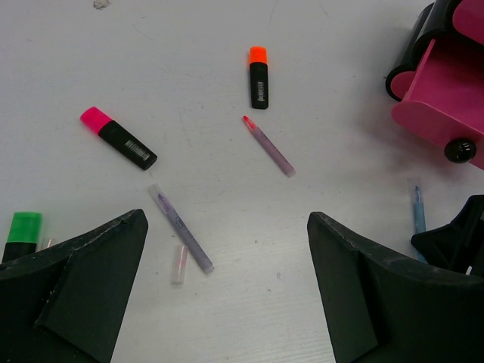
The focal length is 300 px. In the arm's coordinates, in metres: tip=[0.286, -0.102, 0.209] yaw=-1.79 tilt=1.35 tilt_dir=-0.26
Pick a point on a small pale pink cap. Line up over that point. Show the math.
Small pale pink cap: pixel (179, 263)
Going straight down, the gripper lands at: (200, 278)
Offset right in the image ~ -0.024 m
Offset up in the image ~ 0.015 m
Image right, in the arm's axes = (cos(yaw), sin(yaw)) = (cos(-1.79), sin(-1.79)) = (-0.217, -0.976)
Image up, in the arm's axes = (-sin(yaw), cos(yaw)) = (0.976, -0.217)
Move = offset right * image right + offset up * image up = -0.024 * (-0.217, -0.976) + 0.015 * (0.976, -0.217) = (0.020, 0.020) m
Target = tip + move = (0.286, -0.102) + (0.020, 0.020) = (0.306, -0.082) m
Length of the move = sqrt(0.020**2 + 0.020**2) = 0.028 m
Lined up to begin with (within 0.02 m)? 0.028 >= 0.02, so no
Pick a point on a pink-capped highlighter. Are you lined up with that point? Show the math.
Pink-capped highlighter: pixel (117, 136)
Going straight down, the gripper lands at: (200, 278)
Offset right in the image ~ -0.110 m
Offset up in the image ~ 0.157 m
Image right, in the arm's axes = (cos(yaw), sin(yaw)) = (cos(-1.79), sin(-1.79)) = (-0.217, -0.976)
Image up, in the arm's axes = (-sin(yaw), cos(yaw)) = (0.976, -0.217)
Move = offset right * image right + offset up * image up = -0.110 * (-0.217, -0.976) + 0.157 * (0.976, -0.217) = (0.177, 0.073) m
Target = tip + move = (0.286, -0.102) + (0.177, 0.073) = (0.463, -0.029) m
Length of the move = sqrt(0.177**2 + 0.073**2) = 0.191 m
Lined up (within 0.02 m)? 0.191 >= 0.02, so no
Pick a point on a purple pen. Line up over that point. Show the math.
Purple pen: pixel (182, 229)
Going straight down, the gripper lands at: (200, 278)
Offset right in the image ~ -0.024 m
Offset up in the image ~ 0.052 m
Image right, in the arm's axes = (cos(yaw), sin(yaw)) = (cos(-1.79), sin(-1.79)) = (-0.217, -0.976)
Image up, in the arm's axes = (-sin(yaw), cos(yaw)) = (0.976, -0.217)
Move = offset right * image right + offset up * image up = -0.024 * (-0.217, -0.976) + 0.052 * (0.976, -0.217) = (0.056, 0.012) m
Target = tip + move = (0.286, -0.102) + (0.056, 0.012) = (0.342, -0.090) m
Length of the move = sqrt(0.056**2 + 0.012**2) = 0.057 m
Lined up to begin with (within 0.02 m)? 0.057 >= 0.02, so no
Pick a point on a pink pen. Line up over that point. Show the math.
Pink pen: pixel (268, 146)
Going straight down, the gripper lands at: (200, 278)
Offset right in the image ~ 0.079 m
Offset up in the image ~ 0.169 m
Image right, in the arm's axes = (cos(yaw), sin(yaw)) = (cos(-1.79), sin(-1.79)) = (-0.217, -0.976)
Image up, in the arm's axes = (-sin(yaw), cos(yaw)) = (0.976, -0.217)
Move = offset right * image right + offset up * image up = 0.079 * (-0.217, -0.976) + 0.169 * (0.976, -0.217) = (0.148, -0.114) m
Target = tip + move = (0.286, -0.102) + (0.148, -0.114) = (0.434, -0.216) m
Length of the move = sqrt(0.148**2 + (-0.114)**2) = 0.187 m
Lined up to begin with (within 0.02 m)? 0.187 >= 0.02, so no
